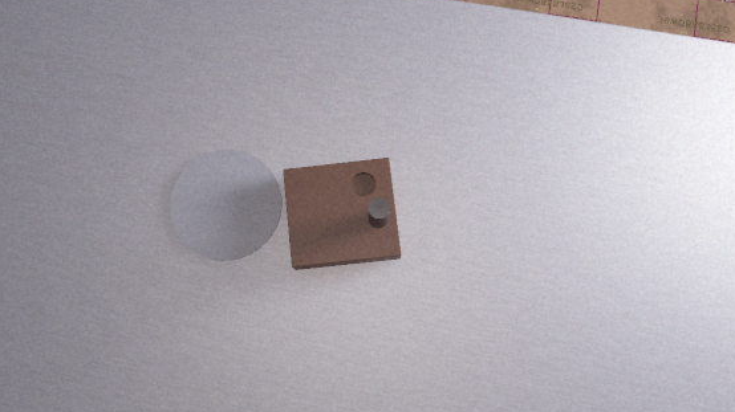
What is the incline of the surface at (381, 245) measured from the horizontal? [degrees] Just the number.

0

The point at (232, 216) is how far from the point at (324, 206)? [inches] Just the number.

3

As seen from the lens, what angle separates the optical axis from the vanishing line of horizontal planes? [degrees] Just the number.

80

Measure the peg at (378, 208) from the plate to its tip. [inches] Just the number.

2

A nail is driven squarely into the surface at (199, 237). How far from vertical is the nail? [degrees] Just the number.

0

